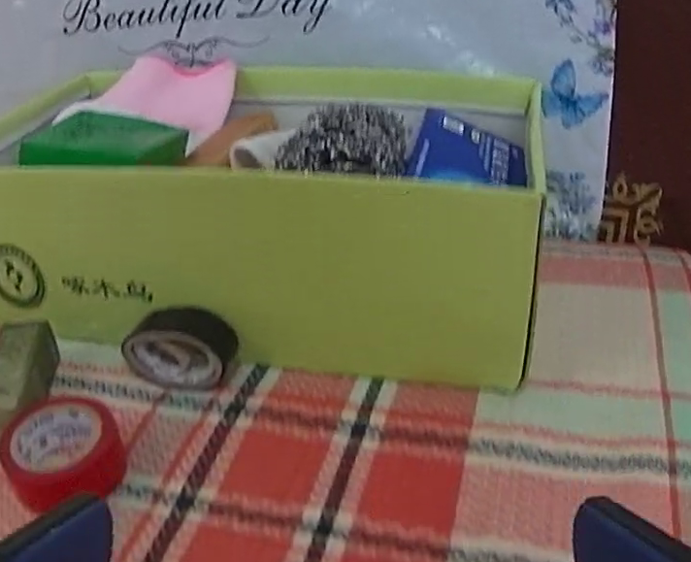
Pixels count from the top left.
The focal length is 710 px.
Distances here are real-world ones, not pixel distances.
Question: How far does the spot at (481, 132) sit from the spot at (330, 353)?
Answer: ~142 millimetres.

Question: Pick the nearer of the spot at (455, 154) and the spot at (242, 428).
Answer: The spot at (242, 428).

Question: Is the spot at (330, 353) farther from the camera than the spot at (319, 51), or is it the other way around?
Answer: The spot at (319, 51).

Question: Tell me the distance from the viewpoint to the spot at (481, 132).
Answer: ~355 millimetres.

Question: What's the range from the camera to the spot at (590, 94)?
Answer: ~374 millimetres.

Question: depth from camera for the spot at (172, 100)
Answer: ~389 millimetres.

